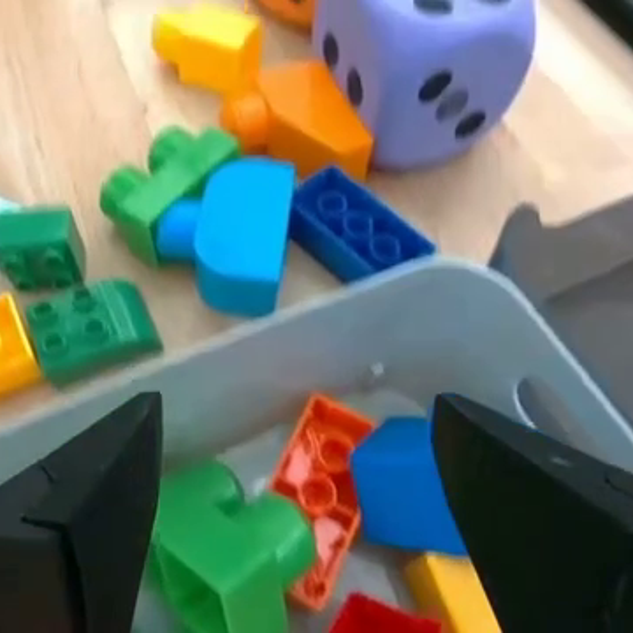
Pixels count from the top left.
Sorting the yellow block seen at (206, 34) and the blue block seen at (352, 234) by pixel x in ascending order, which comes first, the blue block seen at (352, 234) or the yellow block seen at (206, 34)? The yellow block
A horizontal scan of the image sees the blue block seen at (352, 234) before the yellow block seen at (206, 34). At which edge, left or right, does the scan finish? Left
